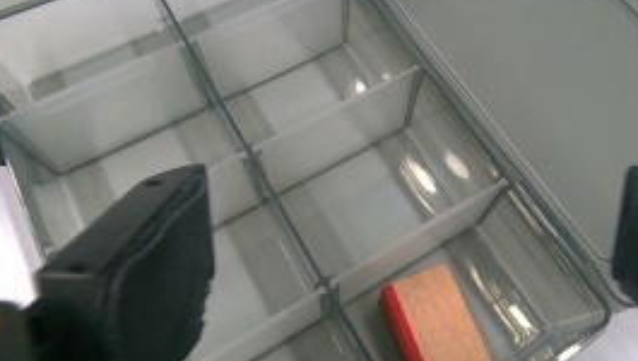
### Straight-line distance, the small block at (436, 326) to point (109, 44) in centimeters?
About 17.4cm.

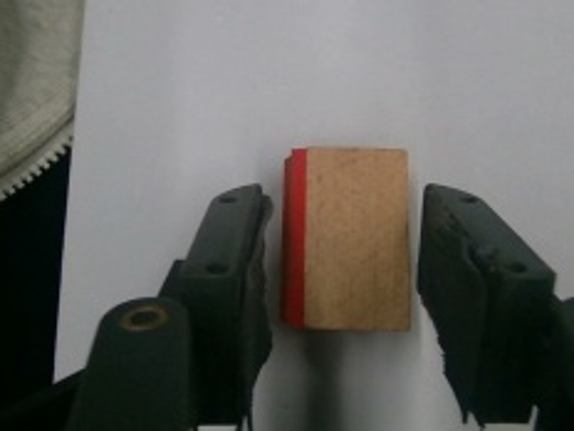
### Straight-line distance, point (13, 313) to point (347, 201) in centimeters?
About 9.8cm.

